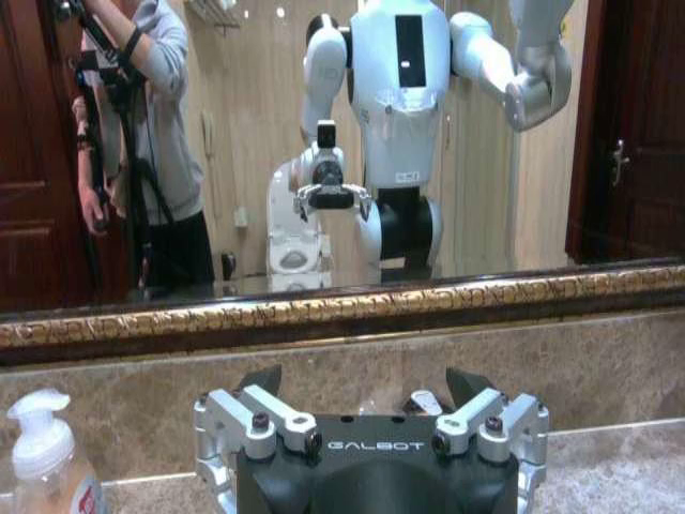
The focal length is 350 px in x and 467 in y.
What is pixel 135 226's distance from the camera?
83.3 cm

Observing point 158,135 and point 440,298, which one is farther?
point 158,135

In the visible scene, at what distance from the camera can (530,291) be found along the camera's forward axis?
346 millimetres

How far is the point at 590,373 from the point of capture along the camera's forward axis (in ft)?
1.242

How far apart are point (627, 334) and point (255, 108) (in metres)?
1.618

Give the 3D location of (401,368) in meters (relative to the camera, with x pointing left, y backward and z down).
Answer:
(-0.058, -0.356, 0.086)

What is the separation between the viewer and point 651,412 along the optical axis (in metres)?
0.397

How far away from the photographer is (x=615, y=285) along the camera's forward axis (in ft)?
1.158

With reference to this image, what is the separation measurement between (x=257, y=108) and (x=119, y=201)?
97.7cm

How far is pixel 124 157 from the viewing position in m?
0.794

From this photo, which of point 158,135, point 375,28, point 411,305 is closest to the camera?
point 411,305

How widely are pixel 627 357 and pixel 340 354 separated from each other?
0.318 meters

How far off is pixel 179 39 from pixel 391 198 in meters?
0.574

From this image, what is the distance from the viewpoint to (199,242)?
0.885 meters

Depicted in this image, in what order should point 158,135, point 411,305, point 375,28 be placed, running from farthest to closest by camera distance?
point 158,135 > point 375,28 > point 411,305

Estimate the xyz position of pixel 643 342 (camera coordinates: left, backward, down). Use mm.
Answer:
(-326, -373, 70)

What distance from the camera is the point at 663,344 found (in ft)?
1.229

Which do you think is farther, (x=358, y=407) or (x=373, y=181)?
(x=373, y=181)

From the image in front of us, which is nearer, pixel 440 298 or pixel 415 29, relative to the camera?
pixel 440 298

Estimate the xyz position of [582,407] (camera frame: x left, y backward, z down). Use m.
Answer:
(-0.272, -0.390, 0.129)

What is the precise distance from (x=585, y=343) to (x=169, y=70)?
827 mm

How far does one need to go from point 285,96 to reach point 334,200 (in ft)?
4.693

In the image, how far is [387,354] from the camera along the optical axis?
0.350 m
